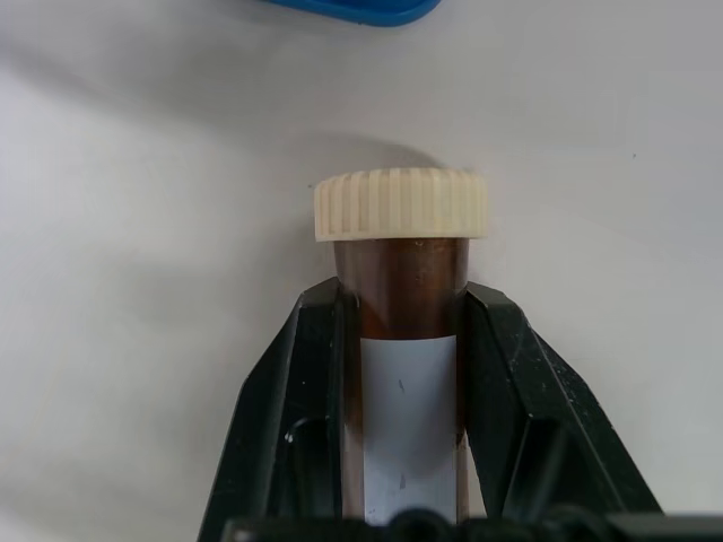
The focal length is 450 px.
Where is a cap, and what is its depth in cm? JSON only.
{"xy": [401, 204], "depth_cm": 7.4}
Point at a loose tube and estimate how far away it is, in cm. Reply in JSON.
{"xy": [402, 316], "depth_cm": 7.8}
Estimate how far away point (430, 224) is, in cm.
7.5
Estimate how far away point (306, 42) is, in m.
0.104
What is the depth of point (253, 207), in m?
0.105
